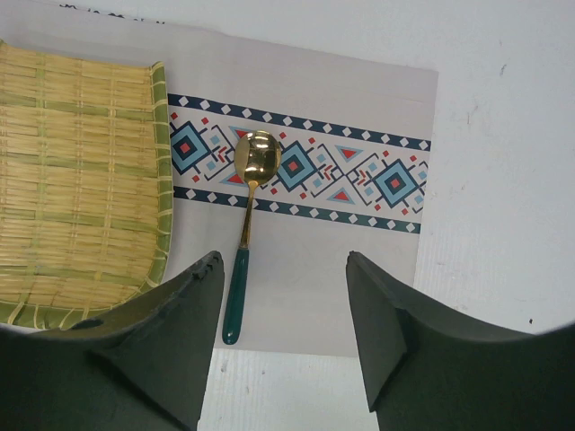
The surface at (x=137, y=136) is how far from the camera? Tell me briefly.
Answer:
Looking through the camera, the surface at (x=137, y=136) is about 27.9 cm away.
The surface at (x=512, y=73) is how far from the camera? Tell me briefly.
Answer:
Looking through the camera, the surface at (x=512, y=73) is about 34.1 cm away.
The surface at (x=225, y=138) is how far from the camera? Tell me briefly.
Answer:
Looking through the camera, the surface at (x=225, y=138) is about 30.6 cm away.
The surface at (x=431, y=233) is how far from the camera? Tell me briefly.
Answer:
Looking through the camera, the surface at (x=431, y=233) is about 33.3 cm away.
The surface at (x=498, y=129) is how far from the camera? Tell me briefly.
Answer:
Looking through the camera, the surface at (x=498, y=129) is about 34.0 cm away.
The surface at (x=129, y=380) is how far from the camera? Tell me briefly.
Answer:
Looking through the camera, the surface at (x=129, y=380) is about 6.1 cm away.
